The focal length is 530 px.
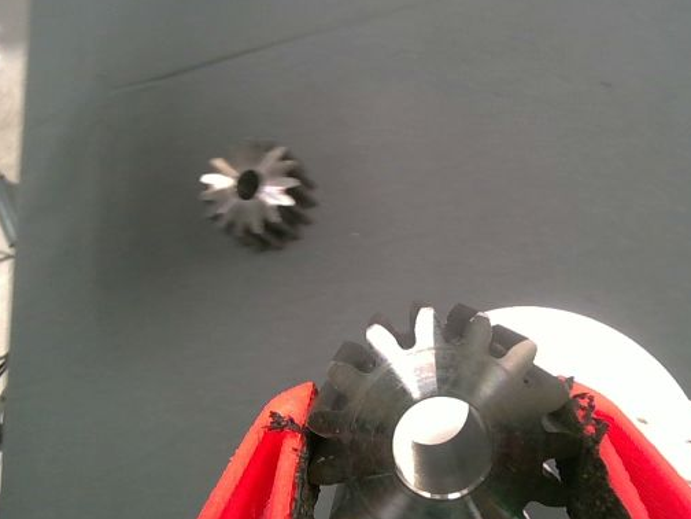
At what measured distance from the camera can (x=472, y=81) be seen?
0.259m

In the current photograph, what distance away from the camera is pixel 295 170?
0.831 feet

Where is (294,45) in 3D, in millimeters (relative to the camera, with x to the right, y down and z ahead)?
(-28, -120, 298)

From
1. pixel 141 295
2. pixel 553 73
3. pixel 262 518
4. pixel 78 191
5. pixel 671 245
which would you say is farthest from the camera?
pixel 78 191

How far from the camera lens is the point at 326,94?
28.4 cm

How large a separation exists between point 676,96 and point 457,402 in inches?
8.74

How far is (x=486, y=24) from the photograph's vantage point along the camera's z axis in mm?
264

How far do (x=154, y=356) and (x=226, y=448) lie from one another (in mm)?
63

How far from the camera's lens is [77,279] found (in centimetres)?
30.9

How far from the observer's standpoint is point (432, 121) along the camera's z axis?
26.1 cm

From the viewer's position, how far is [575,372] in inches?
8.29

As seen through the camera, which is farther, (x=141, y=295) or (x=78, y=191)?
(x=78, y=191)

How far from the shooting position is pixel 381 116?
27.1cm

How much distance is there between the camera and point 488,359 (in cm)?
8.0

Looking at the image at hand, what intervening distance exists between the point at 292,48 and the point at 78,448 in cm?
24.3

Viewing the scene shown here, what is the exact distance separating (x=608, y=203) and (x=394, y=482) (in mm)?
194

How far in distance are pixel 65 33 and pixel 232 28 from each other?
12.3cm

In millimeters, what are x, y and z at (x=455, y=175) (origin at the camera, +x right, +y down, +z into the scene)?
(54, -41, 252)

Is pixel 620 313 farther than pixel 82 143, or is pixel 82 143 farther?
pixel 82 143

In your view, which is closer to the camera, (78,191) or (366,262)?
(366,262)

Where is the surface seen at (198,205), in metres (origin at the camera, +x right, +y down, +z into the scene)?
(-0.080, -0.030, 0.294)

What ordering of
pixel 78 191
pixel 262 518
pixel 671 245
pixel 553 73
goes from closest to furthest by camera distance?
1. pixel 262 518
2. pixel 671 245
3. pixel 553 73
4. pixel 78 191

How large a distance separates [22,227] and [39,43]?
12.7cm
